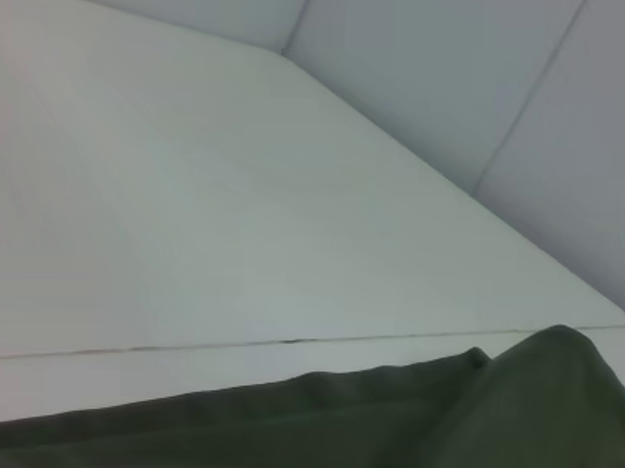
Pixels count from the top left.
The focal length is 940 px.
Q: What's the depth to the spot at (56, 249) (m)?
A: 0.525 m.
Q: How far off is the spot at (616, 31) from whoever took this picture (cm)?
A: 96.5 cm.
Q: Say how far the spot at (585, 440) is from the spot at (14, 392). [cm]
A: 36.1 cm.
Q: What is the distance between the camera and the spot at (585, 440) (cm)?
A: 59.9 cm.
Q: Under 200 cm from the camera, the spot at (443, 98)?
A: Yes.
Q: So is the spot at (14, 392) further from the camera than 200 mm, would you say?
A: Yes.
